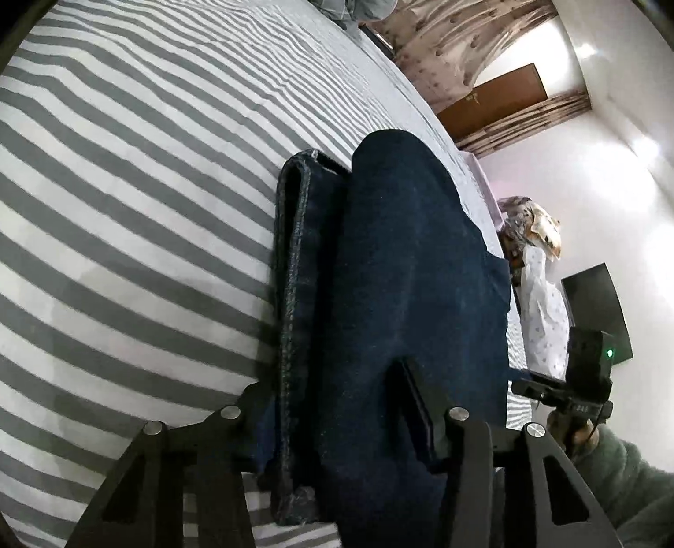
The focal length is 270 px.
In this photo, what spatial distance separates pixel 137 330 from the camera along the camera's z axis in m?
0.073

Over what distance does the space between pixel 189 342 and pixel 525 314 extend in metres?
2.384

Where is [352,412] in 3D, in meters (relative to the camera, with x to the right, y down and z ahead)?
(0.005, 0.050, 0.089)

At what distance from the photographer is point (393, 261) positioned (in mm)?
113

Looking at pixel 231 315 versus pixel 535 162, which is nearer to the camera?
pixel 231 315

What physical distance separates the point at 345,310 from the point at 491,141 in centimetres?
433.8

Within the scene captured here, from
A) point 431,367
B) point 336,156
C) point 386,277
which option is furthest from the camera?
point 336,156

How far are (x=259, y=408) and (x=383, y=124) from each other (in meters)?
0.374

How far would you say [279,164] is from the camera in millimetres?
152

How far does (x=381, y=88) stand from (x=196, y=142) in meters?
0.464

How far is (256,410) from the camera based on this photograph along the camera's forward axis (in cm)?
7.5

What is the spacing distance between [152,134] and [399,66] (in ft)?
11.999

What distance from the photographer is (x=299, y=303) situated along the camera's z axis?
0.110 m

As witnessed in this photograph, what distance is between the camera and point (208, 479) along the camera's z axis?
4.4 centimetres

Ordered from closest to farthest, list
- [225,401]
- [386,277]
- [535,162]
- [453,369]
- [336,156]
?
[225,401] → [386,277] → [453,369] → [336,156] → [535,162]

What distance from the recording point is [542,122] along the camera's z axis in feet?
8.640

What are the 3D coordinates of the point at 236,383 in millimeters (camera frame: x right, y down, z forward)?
(-39, 42, 94)

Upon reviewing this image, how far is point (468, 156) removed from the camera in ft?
9.379

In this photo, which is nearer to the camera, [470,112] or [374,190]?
[374,190]

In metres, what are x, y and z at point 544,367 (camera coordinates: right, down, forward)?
(1.565, 0.680, 1.515)

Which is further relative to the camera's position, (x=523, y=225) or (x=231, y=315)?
(x=523, y=225)

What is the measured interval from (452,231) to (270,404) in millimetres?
144

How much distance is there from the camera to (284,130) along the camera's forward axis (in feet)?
0.539
